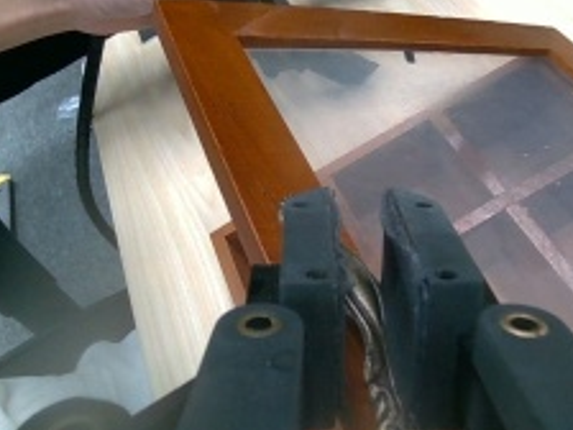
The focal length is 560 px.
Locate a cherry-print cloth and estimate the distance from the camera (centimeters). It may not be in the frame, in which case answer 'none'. none
